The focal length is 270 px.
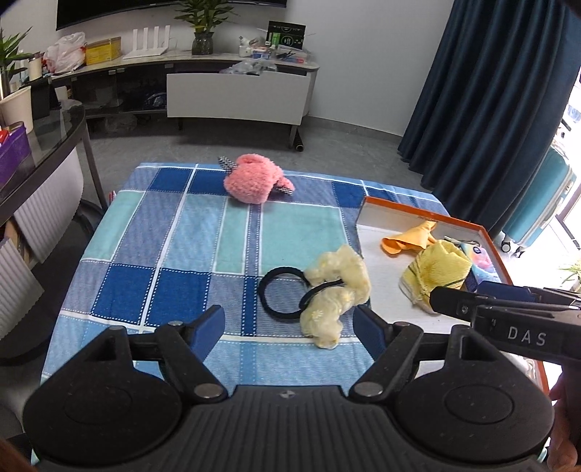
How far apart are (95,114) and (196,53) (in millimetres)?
600

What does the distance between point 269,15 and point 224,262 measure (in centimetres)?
141.3

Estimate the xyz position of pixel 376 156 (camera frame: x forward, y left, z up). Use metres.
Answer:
(1.464, -0.508, 0.534)

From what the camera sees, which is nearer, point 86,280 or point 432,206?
point 86,280

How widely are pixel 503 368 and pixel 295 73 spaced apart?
124.1 centimetres

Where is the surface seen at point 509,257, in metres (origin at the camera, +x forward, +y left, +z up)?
(1.092, -1.170, -0.047)

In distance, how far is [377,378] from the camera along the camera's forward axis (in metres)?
0.065

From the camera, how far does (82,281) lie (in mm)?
234

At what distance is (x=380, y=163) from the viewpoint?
141.0cm

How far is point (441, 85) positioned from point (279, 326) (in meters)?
1.544

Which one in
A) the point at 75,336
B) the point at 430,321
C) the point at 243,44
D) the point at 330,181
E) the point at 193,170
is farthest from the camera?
the point at 243,44

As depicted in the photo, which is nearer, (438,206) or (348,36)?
(438,206)

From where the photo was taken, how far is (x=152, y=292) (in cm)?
24.9

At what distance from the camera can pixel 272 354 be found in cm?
23.2

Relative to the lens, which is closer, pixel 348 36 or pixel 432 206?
pixel 432 206

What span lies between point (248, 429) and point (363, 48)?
1675 mm

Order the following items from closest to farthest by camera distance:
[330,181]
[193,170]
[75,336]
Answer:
[75,336] → [193,170] → [330,181]

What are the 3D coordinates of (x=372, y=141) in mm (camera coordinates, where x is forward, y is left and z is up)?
(1597, -535, 686)

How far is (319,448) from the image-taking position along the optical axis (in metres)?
0.042

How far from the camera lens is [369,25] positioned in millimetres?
1063

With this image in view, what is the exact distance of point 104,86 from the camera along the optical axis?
937 mm

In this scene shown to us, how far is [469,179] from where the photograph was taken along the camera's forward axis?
3.294 feet

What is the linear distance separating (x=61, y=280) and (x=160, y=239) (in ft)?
1.914
